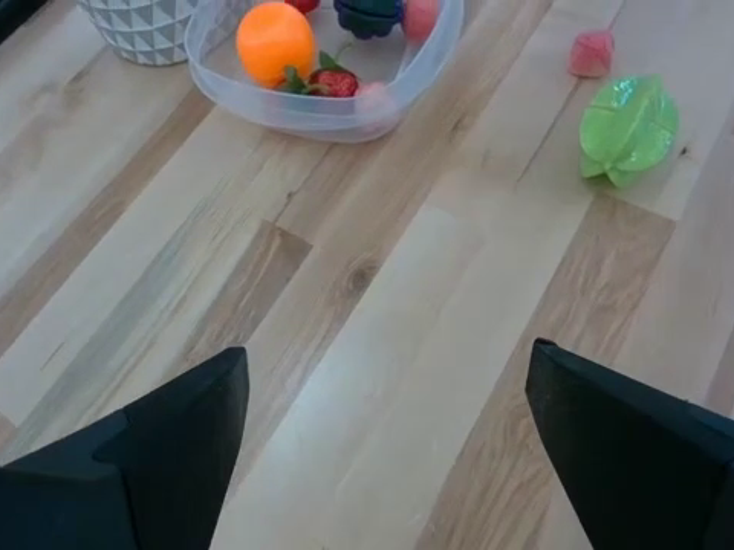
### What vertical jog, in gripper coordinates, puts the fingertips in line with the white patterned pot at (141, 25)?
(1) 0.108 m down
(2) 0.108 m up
(2)

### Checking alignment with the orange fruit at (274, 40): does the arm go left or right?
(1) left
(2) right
(1)

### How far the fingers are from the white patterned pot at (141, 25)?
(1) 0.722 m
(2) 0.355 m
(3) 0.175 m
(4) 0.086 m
(2)

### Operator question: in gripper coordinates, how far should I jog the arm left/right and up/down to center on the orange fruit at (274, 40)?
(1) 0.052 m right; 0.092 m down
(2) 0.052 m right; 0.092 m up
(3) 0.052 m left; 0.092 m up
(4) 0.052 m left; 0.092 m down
(3)

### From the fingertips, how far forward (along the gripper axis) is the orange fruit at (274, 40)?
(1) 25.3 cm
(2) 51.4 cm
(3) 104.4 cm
(1)

